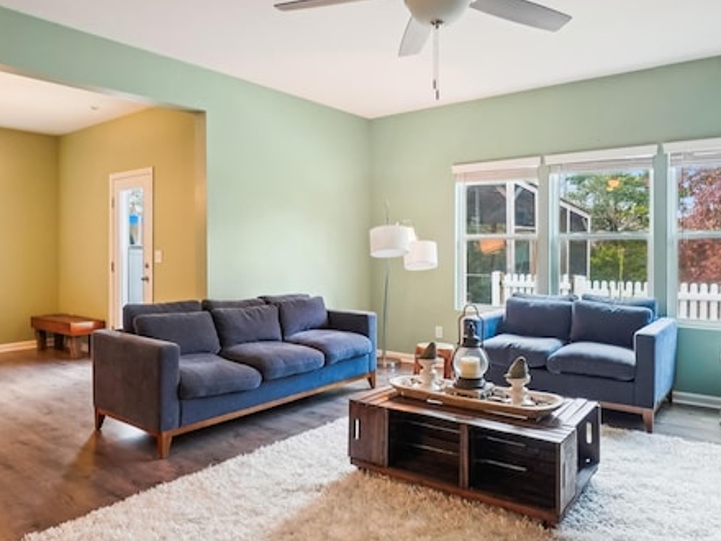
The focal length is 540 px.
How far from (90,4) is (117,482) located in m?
2.95

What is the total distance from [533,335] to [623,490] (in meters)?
1.98

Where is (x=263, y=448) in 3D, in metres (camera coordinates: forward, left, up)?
(3.32, 0.59, -1.10)

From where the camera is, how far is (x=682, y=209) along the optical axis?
4374 millimetres

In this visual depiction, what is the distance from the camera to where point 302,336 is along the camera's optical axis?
15.1 ft

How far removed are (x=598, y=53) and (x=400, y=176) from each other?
2.55 meters

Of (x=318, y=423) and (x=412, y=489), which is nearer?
(x=412, y=489)

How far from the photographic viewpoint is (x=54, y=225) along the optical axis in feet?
24.7

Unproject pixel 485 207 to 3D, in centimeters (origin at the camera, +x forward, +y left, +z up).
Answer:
(561, -134, 67)

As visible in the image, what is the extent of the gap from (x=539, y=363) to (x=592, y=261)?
144 cm

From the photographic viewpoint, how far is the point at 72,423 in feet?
13.0

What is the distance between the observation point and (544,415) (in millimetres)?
2518

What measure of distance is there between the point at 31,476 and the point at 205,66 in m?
3.38

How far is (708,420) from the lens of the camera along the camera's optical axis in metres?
3.76

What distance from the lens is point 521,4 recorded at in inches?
100

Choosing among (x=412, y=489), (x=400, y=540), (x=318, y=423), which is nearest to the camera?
(x=400, y=540)

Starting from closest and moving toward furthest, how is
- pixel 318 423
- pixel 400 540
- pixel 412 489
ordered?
pixel 400 540
pixel 412 489
pixel 318 423

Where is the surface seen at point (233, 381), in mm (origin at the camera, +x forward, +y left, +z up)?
(3574, 831, -732)

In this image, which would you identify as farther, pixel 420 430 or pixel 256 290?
pixel 256 290

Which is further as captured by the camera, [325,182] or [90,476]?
[325,182]

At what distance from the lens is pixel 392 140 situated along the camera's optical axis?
6230 millimetres

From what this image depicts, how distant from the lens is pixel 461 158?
5645 millimetres

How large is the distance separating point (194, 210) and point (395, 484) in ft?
12.2
